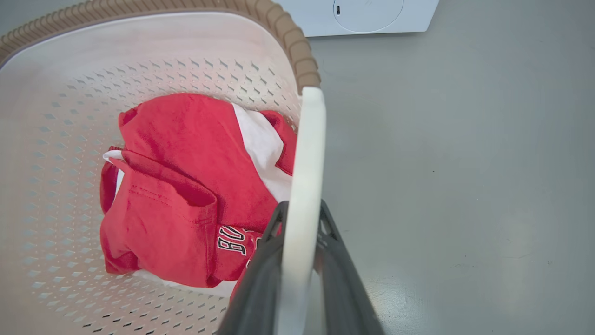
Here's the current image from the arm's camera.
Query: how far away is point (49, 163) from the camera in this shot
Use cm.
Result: 20.6 centimetres
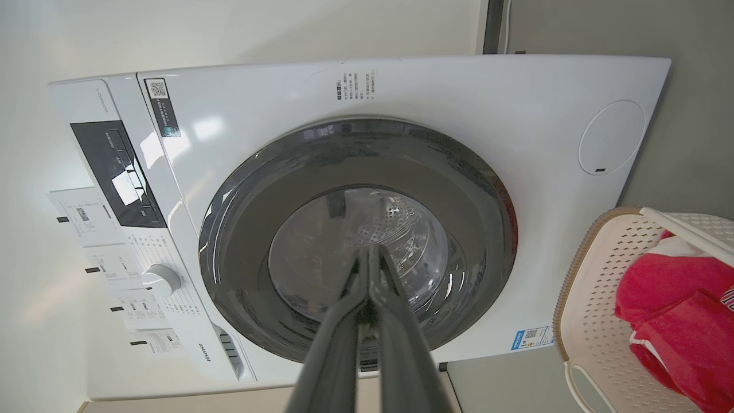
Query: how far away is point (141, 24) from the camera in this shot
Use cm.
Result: 57.3 centimetres
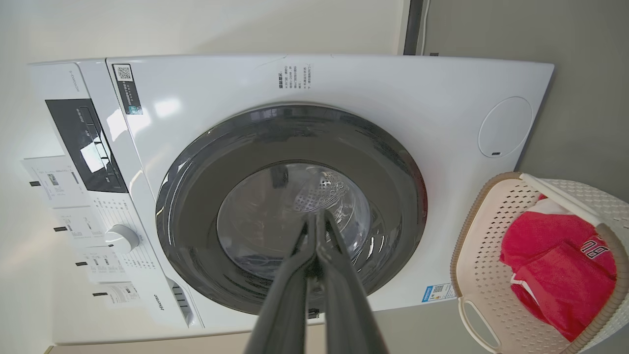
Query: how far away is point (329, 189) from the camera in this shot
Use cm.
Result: 47.5 centimetres
